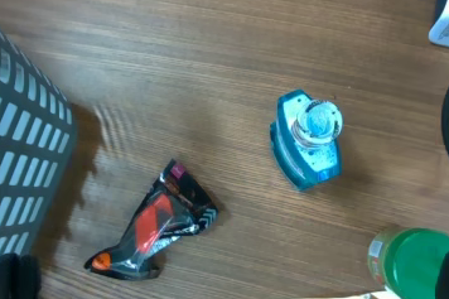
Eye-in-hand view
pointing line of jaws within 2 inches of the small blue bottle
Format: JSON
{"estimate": false}
